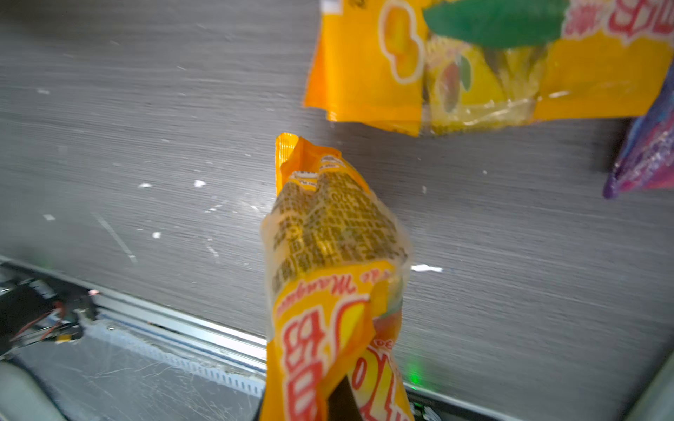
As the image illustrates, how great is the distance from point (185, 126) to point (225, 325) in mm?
254

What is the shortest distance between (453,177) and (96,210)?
16.56 inches

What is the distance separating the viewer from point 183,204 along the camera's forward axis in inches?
10.39

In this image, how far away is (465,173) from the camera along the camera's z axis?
0.178 metres

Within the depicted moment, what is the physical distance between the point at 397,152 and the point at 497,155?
6.9cm

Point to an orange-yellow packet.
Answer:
(328, 236)

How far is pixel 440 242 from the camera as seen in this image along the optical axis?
8.07 inches

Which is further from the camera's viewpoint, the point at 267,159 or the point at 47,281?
the point at 47,281

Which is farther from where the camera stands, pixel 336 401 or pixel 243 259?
pixel 243 259

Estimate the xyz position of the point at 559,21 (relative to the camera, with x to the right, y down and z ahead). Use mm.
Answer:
(93, -71, 94)

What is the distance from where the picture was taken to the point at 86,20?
0.677 ft

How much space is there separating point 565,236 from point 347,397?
0.691ft

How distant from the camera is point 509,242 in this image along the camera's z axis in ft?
0.622

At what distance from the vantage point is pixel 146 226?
0.969 ft

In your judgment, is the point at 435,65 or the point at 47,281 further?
the point at 47,281

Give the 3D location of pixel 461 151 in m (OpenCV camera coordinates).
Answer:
(0.100, -0.041, 0.173)

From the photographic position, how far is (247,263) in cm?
27.5

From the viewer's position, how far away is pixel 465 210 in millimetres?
189
